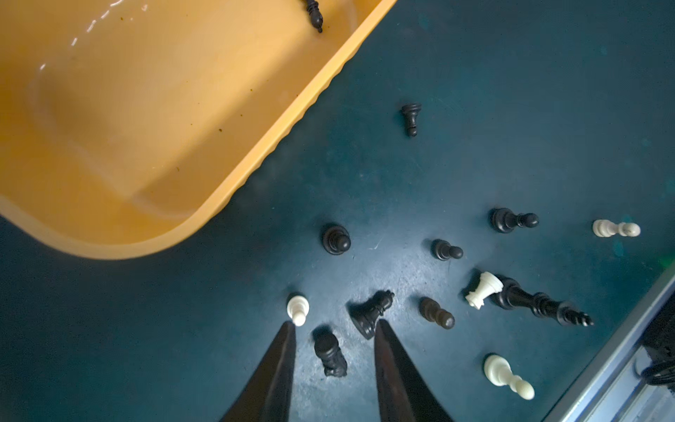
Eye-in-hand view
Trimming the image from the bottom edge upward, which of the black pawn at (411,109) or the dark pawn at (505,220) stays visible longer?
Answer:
The black pawn.
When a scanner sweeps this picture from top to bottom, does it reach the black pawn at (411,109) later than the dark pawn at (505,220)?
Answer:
No.
